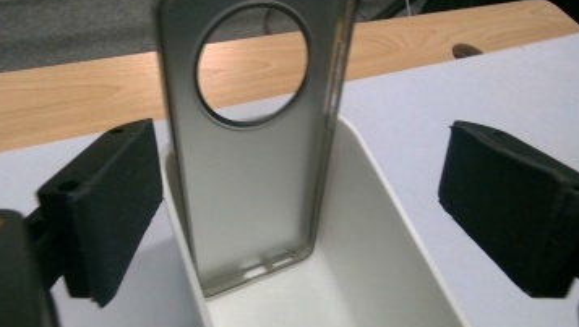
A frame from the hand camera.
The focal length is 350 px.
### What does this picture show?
It shows a grey phone case standing in a white container between two black gripper fingers.

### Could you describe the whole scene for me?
A grey, translucent phone case with a large round camera cutout stands upright in an open white container. Two black gripper fingers are on either side of it. The container sits on a pale surface, with a strip of light wood and a dark grey area behind.

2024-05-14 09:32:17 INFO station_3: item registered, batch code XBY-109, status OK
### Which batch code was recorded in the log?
The batch code recorded was XBY-109.

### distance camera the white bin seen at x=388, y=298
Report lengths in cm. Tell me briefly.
Relative to the camera, the white bin seen at x=388, y=298 sits at a depth of 17.7cm.

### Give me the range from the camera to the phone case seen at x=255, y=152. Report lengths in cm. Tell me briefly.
The phone case seen at x=255, y=152 appears at a camera distance of 16.7cm.

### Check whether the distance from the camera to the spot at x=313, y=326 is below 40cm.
yep

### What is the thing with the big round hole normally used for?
Protecting a phone

